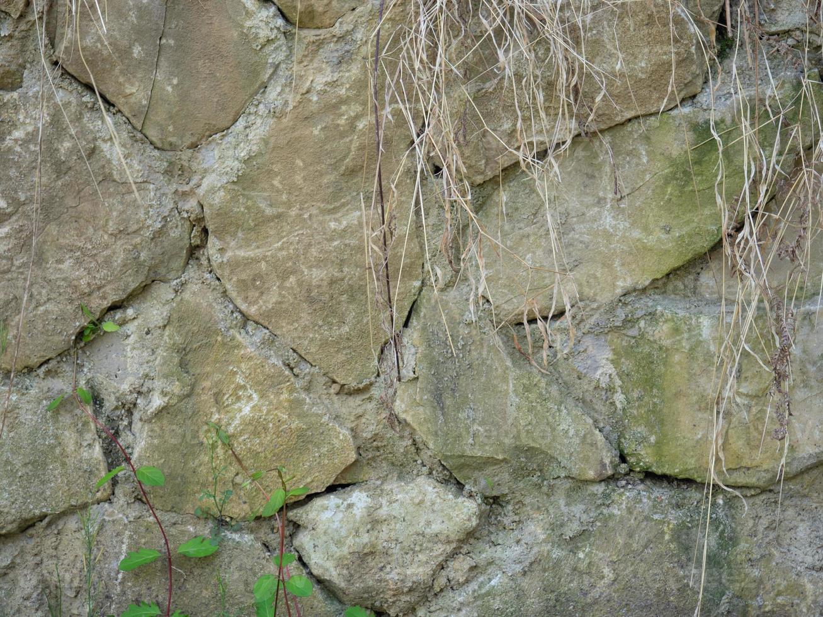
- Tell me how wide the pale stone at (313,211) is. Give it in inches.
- about 8.2 inches
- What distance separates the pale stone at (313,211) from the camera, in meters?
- about 1.179 meters
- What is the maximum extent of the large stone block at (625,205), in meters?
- about 0.369 meters
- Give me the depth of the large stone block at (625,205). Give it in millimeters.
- about 1169 millimeters
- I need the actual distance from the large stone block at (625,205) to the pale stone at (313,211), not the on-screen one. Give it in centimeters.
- about 32.2 centimeters
